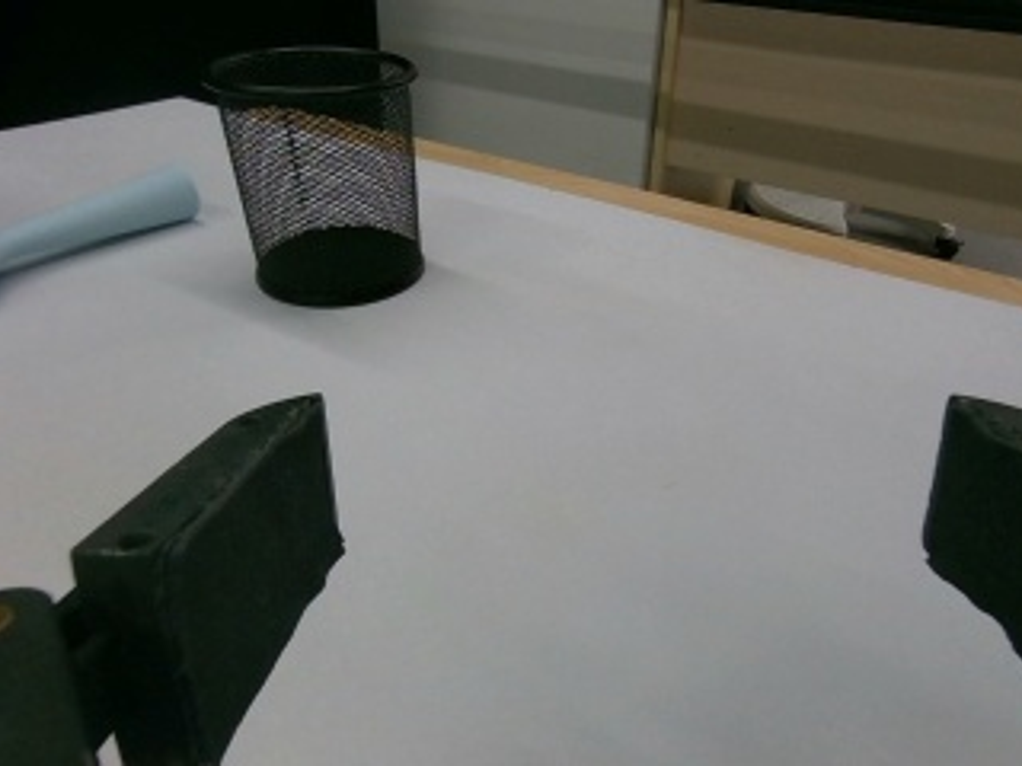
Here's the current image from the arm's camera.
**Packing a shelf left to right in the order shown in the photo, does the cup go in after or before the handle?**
after

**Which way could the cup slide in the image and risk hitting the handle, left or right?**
left

